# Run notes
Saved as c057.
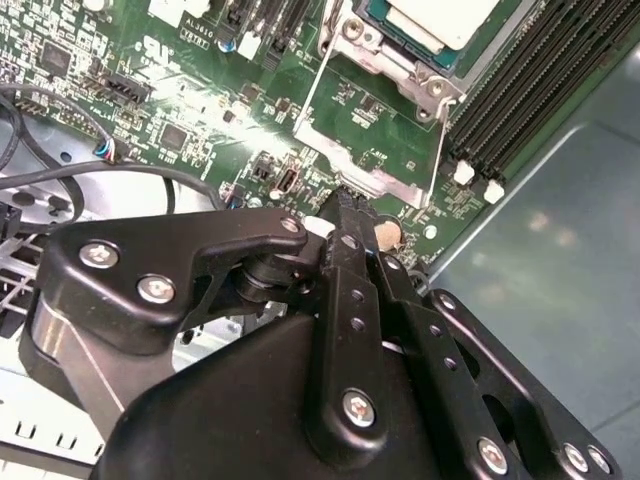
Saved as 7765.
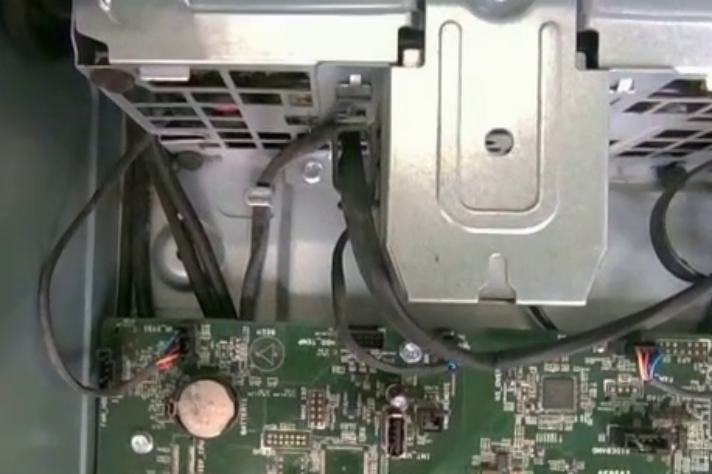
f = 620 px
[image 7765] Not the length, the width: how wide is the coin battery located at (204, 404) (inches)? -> 0.8 inches
